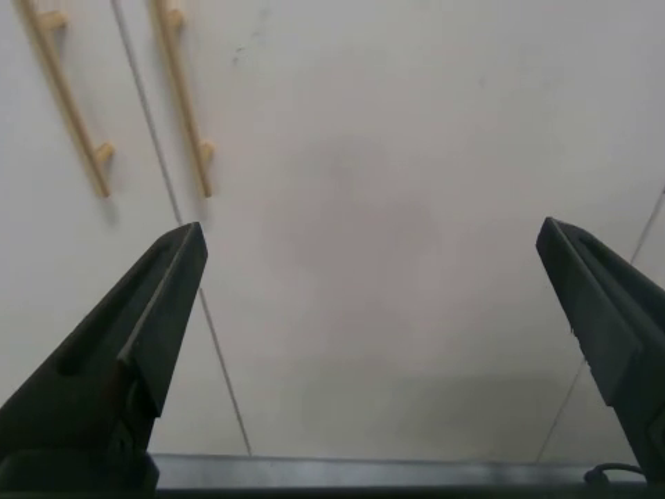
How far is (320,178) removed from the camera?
0.34 m

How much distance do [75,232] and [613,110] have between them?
1.397ft

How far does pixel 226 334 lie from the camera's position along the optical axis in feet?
1.52

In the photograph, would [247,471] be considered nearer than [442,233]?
No

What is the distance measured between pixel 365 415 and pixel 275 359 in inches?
5.71

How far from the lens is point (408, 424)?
1.820 ft

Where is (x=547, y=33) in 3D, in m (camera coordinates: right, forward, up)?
(0.131, 0.271, 0.131)

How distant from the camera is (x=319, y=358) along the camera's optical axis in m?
0.48

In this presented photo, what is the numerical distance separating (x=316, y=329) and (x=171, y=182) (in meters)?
0.20

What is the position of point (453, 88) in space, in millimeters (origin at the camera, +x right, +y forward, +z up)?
(80, 295, 106)

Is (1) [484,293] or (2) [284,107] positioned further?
(1) [484,293]

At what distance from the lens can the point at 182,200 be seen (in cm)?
36.1

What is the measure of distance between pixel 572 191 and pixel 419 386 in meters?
0.27

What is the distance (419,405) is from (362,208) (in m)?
0.28

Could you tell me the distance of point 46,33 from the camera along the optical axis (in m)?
0.27

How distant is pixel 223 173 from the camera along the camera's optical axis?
34.5 cm

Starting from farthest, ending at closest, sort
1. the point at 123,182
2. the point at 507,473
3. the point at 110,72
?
the point at 507,473 > the point at 123,182 > the point at 110,72

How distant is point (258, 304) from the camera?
0.43 metres

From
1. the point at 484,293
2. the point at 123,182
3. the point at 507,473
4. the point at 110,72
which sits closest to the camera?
the point at 110,72

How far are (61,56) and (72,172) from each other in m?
0.09

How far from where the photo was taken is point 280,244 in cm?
38.5

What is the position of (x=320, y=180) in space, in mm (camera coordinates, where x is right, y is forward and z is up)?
(-9, 344, 52)

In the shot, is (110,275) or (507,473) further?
(507,473)
